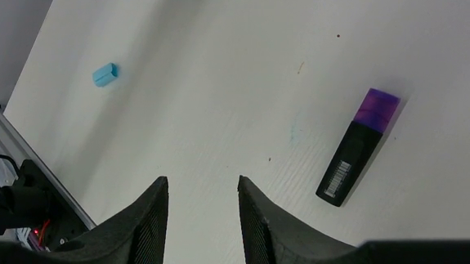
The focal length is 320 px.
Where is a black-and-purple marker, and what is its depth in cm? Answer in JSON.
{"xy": [358, 146], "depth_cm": 26.9}
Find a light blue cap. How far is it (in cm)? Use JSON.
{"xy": [105, 74], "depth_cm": 46.2}
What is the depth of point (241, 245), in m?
0.327
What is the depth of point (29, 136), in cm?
57.4
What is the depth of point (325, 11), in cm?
31.7
